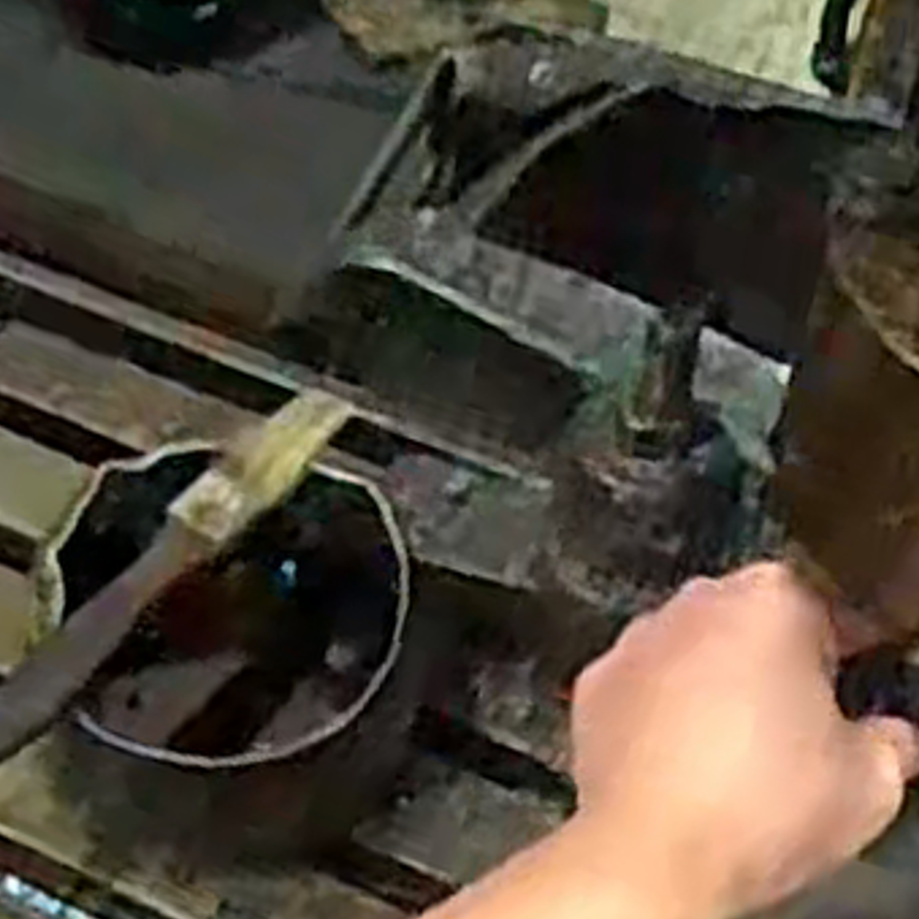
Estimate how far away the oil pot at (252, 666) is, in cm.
54.4
